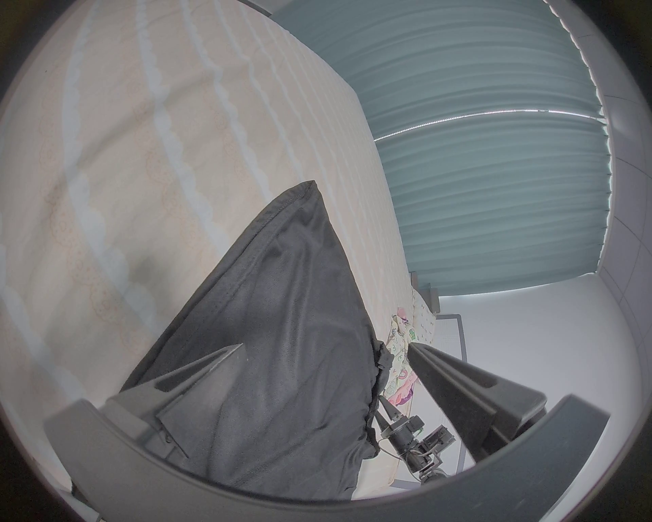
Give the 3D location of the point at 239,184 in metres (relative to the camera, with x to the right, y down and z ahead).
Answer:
(-0.082, -0.074, 0.152)

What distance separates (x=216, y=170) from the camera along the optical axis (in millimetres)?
131

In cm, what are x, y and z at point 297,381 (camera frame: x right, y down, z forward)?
(-3.1, 13.5, 17.5)

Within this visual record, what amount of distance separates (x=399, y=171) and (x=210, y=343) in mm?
1573

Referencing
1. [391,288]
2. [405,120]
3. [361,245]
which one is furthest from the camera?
[405,120]

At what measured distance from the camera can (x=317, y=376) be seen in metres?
0.21

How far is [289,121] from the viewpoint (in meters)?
0.23

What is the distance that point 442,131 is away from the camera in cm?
96.8

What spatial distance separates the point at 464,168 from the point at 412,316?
3.992ft

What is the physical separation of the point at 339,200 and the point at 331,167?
0.07 meters

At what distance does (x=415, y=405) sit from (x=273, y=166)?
1.53 meters

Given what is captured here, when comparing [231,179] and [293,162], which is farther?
[293,162]

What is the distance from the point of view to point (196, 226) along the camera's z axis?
116 mm

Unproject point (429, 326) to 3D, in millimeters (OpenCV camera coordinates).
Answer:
(912, 567, 1355)

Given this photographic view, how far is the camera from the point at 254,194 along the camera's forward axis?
0.17 metres

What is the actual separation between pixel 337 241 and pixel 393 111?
1.42 m

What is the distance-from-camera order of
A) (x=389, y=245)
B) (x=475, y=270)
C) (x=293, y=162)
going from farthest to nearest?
(x=475, y=270) > (x=389, y=245) > (x=293, y=162)

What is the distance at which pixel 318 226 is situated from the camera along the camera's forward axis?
0.776 feet

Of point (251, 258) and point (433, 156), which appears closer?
point (251, 258)

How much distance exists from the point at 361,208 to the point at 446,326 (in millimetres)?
1618

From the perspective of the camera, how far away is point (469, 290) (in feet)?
5.17

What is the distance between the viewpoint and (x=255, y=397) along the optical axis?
0.12m

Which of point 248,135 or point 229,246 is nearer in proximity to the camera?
point 229,246
